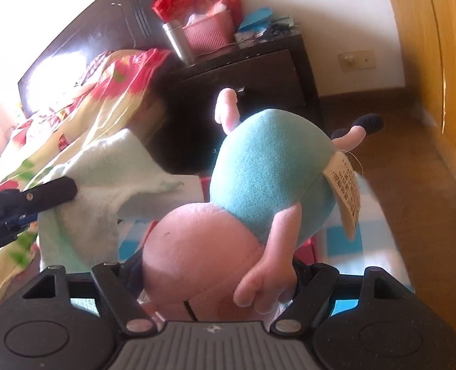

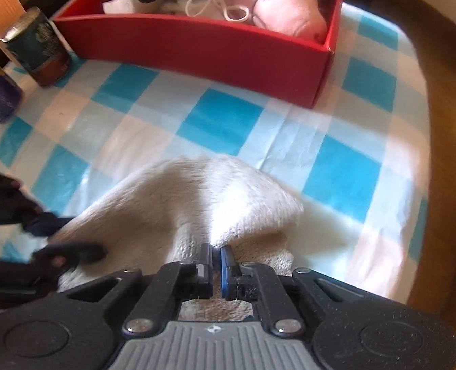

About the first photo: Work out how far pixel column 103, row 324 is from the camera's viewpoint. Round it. Estimated at 5 cm.
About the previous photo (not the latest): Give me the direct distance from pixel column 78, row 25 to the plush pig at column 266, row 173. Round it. The distance is about 156 cm.
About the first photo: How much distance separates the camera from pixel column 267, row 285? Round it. I'd estimate 9 cm.
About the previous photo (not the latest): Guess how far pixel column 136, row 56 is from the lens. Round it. Roughly 92 cm.
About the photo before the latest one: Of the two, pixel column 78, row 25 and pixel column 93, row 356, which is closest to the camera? Pixel column 93, row 356, by the look of it.
